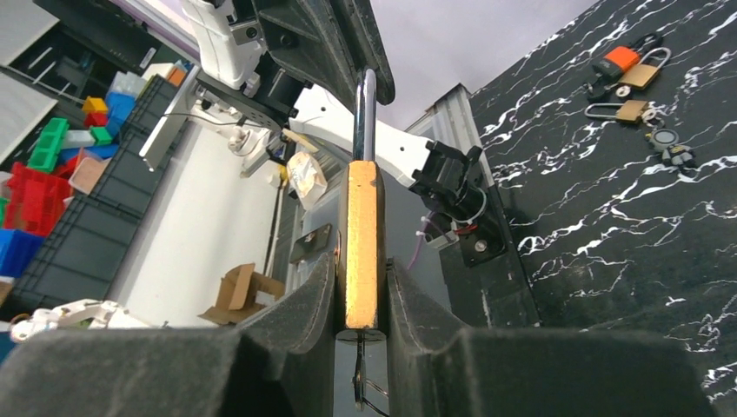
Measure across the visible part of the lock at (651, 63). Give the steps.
True size ~ 6.9 cm
Edge pixels: (630, 85), (667, 48)
Size in the image = sqrt((667 - 630)**2 + (85 - 48)**2) = 52 px
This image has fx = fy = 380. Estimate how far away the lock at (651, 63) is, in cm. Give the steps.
Depth = focal length * true size / size in the image = 380 * 6.9 / 52 = 50.4 cm
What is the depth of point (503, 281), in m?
0.523
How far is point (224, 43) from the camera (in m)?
0.396
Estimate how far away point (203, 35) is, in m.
0.401
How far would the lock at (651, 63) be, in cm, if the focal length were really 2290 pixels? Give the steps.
Depth = focal length * true size / size in the image = 2290 * 6.9 / 52 = 303.9 cm
